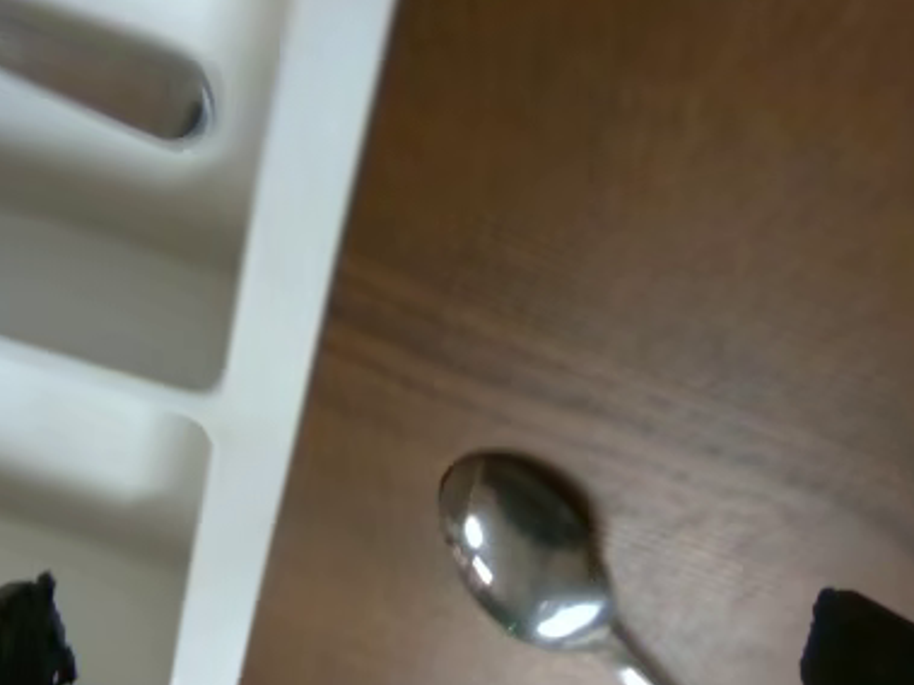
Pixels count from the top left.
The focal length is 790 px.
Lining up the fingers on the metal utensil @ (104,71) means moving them 8.3cm to the left and 5.0cm up.
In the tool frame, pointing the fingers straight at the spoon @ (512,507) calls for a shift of 2.4cm to the right and 7.0cm down.
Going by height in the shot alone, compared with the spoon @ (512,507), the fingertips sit lower.
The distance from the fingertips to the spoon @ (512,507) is 13.8cm.
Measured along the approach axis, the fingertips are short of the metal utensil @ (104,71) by 13.5cm.
